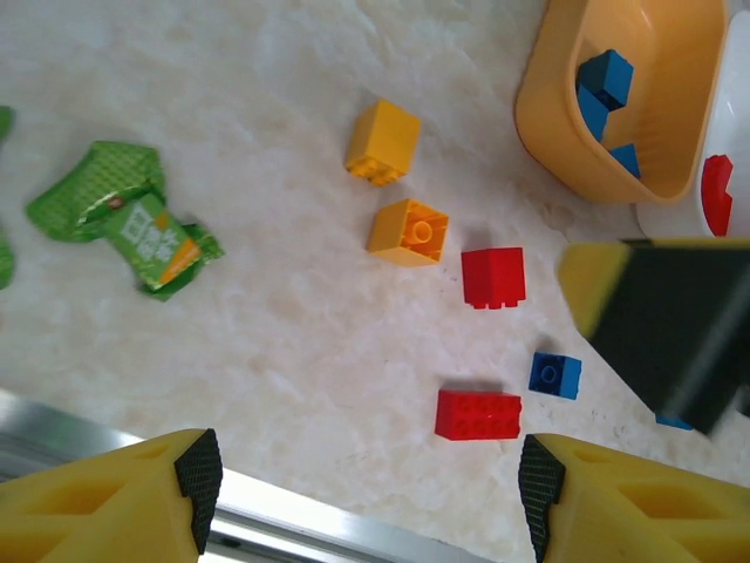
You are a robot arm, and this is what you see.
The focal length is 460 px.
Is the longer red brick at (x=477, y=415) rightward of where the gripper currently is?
yes
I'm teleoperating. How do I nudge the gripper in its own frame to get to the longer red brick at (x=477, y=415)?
right by 0.075 m, down by 0.152 m and forward by 0.181 m
